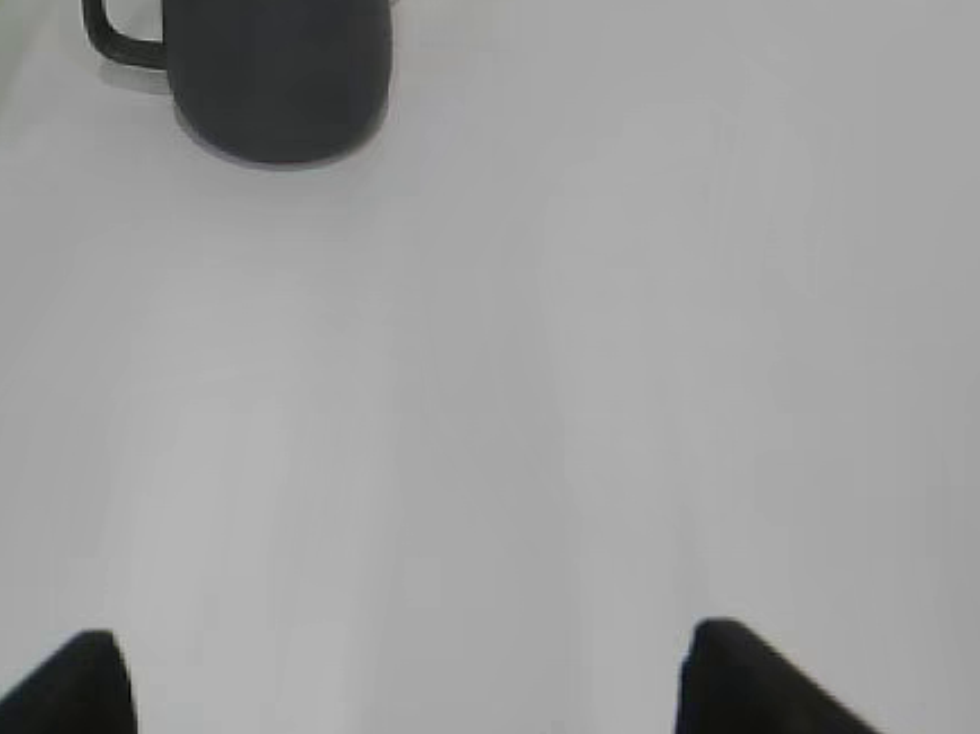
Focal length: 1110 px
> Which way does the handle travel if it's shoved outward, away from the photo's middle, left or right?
left
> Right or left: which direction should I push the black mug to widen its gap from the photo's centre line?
left
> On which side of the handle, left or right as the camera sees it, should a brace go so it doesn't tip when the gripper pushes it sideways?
left
